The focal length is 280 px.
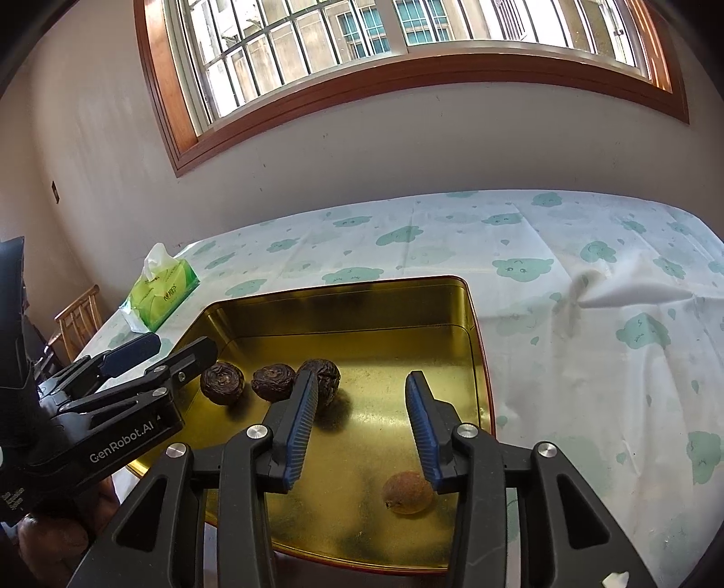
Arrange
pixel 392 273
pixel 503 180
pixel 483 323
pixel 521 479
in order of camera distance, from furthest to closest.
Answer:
pixel 503 180, pixel 392 273, pixel 483 323, pixel 521 479

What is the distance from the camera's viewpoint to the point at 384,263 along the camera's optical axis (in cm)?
32.4

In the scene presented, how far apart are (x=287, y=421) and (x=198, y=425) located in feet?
0.563

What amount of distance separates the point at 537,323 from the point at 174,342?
1.326ft

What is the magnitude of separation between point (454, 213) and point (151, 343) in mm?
417

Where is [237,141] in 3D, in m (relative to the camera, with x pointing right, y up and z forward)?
(-0.334, 0.450, 0.604)

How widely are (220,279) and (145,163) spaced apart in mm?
823

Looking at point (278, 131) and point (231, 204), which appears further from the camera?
point (231, 204)

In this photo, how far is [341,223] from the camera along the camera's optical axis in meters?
0.465

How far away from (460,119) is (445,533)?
0.629m

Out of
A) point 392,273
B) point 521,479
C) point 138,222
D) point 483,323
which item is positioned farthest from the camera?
point 138,222

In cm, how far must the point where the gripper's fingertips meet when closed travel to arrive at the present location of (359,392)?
6.5

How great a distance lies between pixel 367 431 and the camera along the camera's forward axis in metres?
0.165

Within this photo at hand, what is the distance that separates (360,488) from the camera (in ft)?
0.440

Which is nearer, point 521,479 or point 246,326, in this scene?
point 521,479

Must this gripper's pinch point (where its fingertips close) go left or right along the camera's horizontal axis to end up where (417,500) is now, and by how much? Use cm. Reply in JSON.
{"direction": "right", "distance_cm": 2.7}

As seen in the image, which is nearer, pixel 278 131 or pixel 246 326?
pixel 246 326

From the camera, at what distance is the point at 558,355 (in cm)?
15.9

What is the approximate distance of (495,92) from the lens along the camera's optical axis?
0.385m

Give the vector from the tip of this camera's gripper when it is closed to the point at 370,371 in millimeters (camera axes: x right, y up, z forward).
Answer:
(6, -11, 74)

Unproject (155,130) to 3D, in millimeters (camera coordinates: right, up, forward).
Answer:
(-707, 614, 614)

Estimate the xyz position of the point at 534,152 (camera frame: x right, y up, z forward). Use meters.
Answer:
(0.365, 0.326, 0.432)

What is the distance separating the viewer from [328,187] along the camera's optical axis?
0.636 metres

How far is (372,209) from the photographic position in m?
0.482

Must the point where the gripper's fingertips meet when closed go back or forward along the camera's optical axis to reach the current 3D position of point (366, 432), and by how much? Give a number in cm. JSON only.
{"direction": "forward", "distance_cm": 3.5}

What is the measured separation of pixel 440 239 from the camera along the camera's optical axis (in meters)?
0.337

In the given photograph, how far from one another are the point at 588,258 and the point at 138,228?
1487 millimetres
